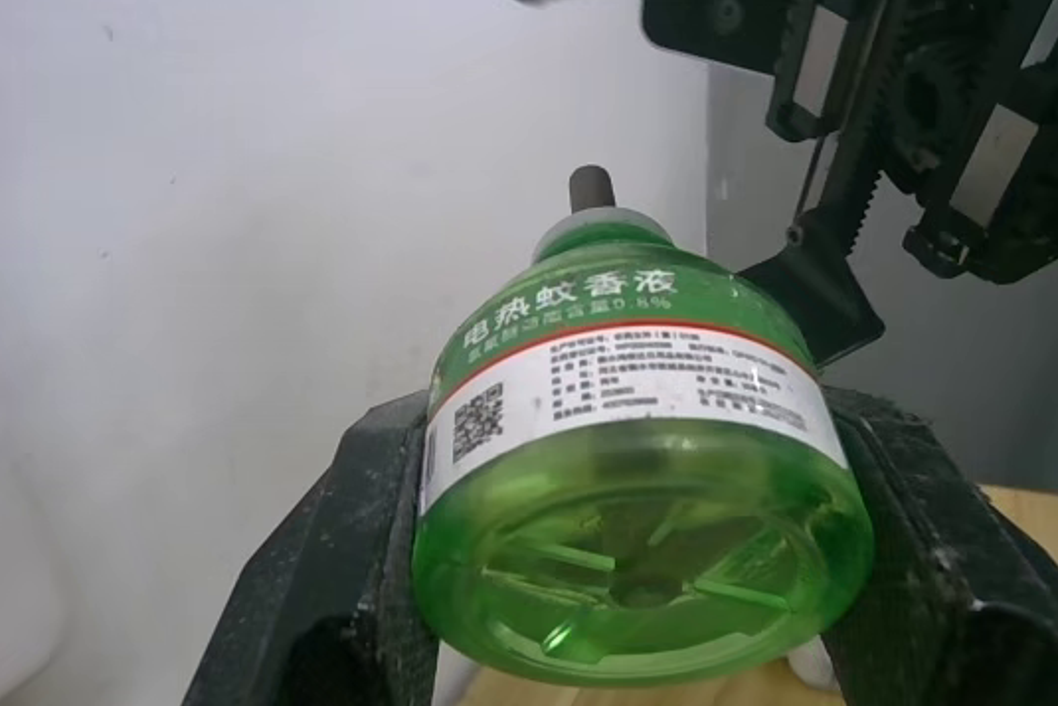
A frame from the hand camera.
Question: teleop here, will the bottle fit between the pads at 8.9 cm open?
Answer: yes

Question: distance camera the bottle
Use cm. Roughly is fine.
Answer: 6

